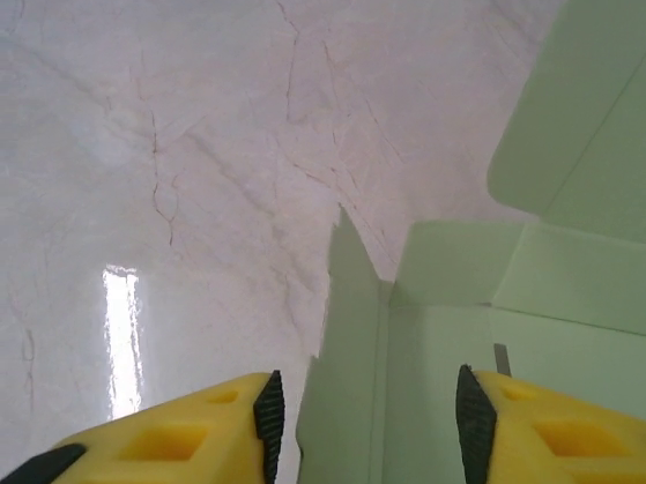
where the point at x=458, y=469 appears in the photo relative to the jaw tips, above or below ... below
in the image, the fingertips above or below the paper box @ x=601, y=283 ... below
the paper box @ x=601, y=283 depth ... 16 cm
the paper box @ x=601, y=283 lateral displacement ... right by 8 cm
